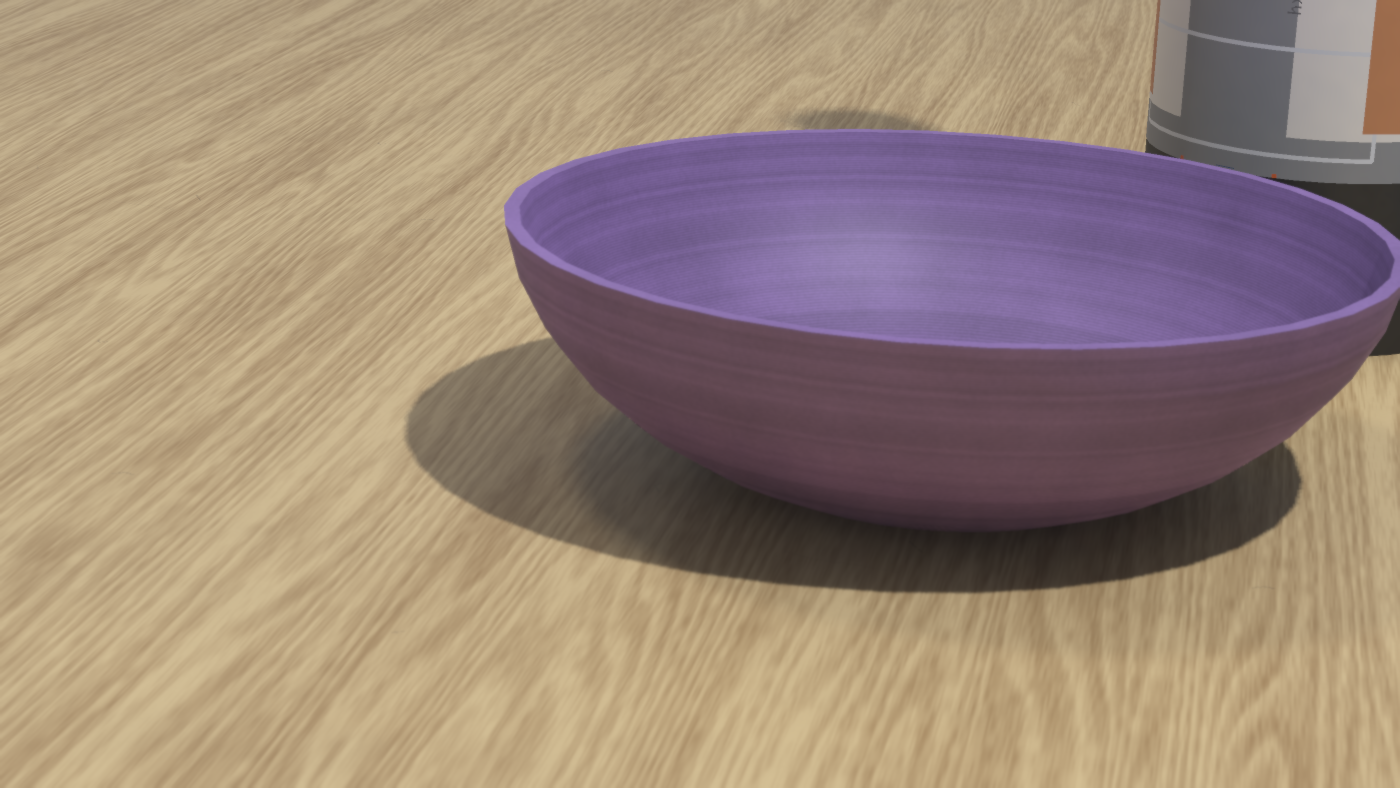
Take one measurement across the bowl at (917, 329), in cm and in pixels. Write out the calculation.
Real span ~ 15.1 cm
Edge pixels: (534, 307), (1367, 356)
Span in the image = sqrt((1367 - 534)**2 + (356 - 307)**2) = 834 px
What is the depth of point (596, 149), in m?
0.861
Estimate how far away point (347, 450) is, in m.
0.591
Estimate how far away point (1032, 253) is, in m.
0.654
